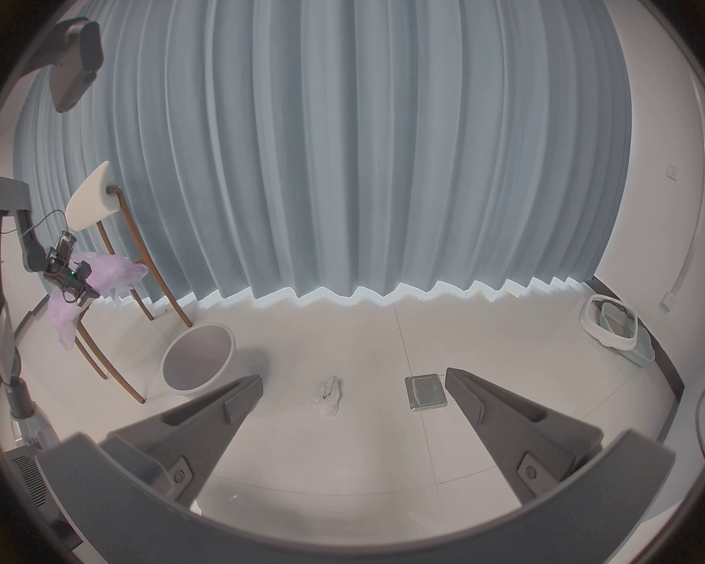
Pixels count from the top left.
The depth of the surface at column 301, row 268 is 86 cm.
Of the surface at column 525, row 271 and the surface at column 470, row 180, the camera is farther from the surface at column 525, row 271.
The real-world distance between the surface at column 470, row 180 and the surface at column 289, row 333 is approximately 91 cm.
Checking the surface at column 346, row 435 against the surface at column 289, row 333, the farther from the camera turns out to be the surface at column 289, row 333.
